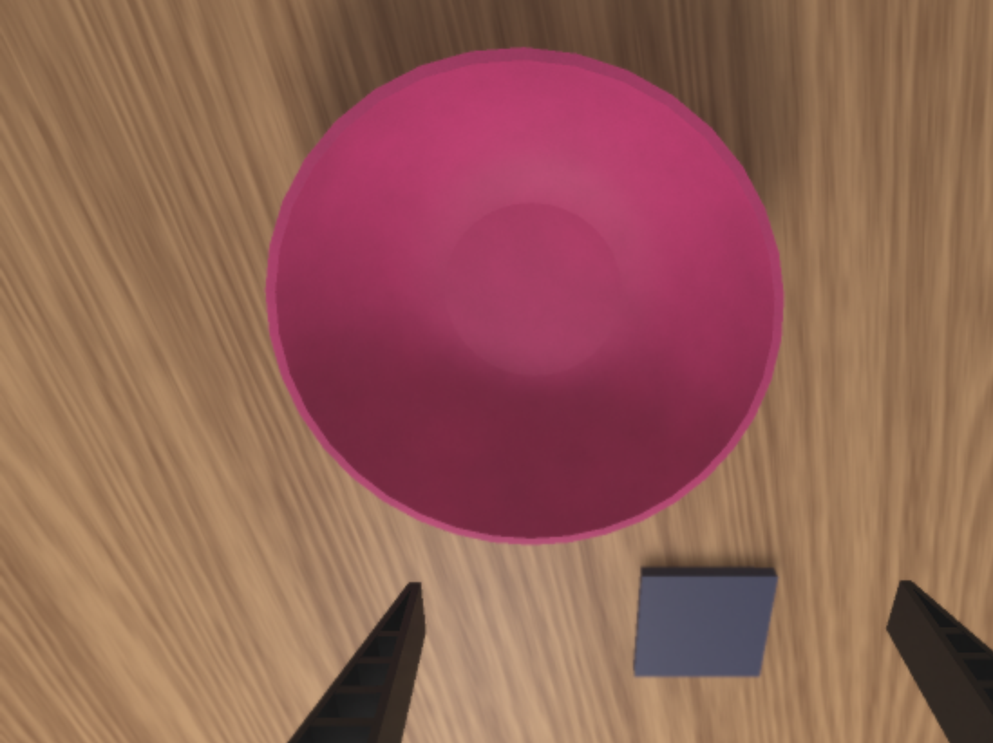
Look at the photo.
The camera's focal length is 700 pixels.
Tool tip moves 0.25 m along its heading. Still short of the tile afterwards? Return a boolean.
false
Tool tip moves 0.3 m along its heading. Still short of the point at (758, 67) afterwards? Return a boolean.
false
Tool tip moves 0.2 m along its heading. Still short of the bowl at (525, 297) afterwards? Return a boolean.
false
